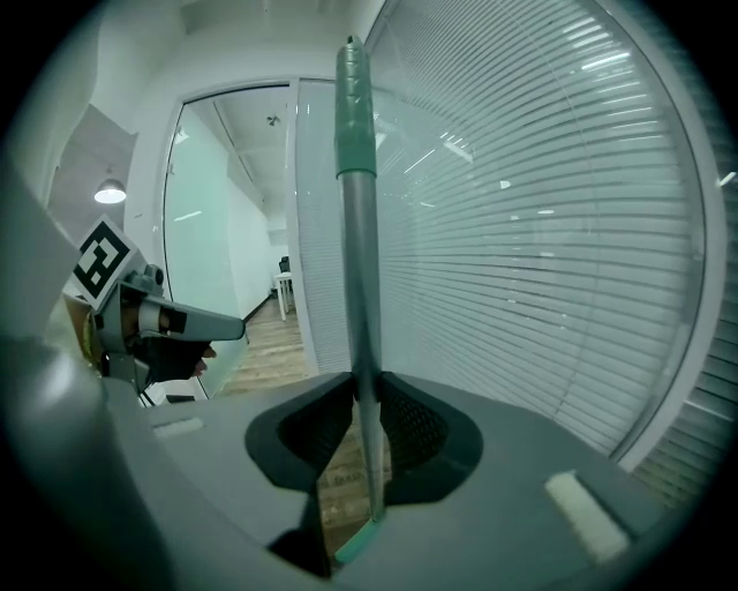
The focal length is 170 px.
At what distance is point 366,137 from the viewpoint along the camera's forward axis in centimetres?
8.0

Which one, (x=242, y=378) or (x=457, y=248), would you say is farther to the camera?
(x=242, y=378)

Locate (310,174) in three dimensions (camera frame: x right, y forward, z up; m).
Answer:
(-0.370, 0.953, 0.715)

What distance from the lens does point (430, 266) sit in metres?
0.548

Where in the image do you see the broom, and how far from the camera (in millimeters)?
(359, 287), 94 millimeters

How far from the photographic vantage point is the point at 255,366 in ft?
4.768

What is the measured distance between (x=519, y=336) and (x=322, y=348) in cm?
111.8

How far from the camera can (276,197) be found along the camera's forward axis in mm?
4764

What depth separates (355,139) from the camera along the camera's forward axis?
7.9 centimetres

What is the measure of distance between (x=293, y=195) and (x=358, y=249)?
1.111m

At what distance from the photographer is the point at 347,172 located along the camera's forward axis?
0.084 metres

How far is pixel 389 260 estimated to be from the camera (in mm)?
819

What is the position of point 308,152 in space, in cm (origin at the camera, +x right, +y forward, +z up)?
(-39.2, 91.8, 86.9)

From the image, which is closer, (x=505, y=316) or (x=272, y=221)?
(x=505, y=316)

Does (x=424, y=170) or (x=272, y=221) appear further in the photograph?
(x=272, y=221)

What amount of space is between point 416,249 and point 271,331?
8.084 feet

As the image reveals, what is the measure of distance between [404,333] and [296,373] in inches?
45.23

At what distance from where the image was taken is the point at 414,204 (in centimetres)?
57.5
